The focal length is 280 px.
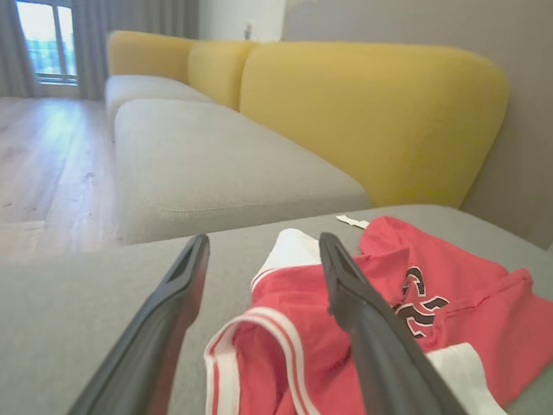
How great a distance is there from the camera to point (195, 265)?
0.275ft

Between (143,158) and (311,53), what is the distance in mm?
720

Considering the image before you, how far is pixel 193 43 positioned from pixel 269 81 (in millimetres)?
1550

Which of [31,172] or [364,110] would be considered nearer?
[364,110]

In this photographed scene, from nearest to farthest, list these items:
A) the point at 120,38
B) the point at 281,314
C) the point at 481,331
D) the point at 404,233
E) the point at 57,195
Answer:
the point at 281,314 < the point at 481,331 < the point at 404,233 < the point at 57,195 < the point at 120,38

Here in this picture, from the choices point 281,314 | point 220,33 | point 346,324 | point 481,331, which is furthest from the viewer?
point 220,33

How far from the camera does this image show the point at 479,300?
0.970 ft

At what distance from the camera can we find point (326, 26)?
53.95 inches

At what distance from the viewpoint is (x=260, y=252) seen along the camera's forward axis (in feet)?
1.11

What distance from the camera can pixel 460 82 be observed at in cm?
63.3

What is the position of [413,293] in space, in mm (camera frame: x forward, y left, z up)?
(288, -140, -88)

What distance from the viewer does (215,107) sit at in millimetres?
1315

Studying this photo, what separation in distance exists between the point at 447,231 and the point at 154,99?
127.7 cm

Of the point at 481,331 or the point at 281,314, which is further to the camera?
the point at 481,331

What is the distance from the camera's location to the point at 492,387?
20.8 cm

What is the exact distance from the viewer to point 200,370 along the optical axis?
0.19 m

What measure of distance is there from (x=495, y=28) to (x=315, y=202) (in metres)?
0.71

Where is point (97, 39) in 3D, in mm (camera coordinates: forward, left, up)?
(2695, 1764, 1664)

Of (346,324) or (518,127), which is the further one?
(518,127)

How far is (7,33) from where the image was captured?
2.35 meters

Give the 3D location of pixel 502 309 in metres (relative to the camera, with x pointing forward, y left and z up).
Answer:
(0.281, -0.227, -0.103)

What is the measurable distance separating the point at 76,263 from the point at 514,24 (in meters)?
1.08

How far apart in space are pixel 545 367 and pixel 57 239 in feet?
3.71
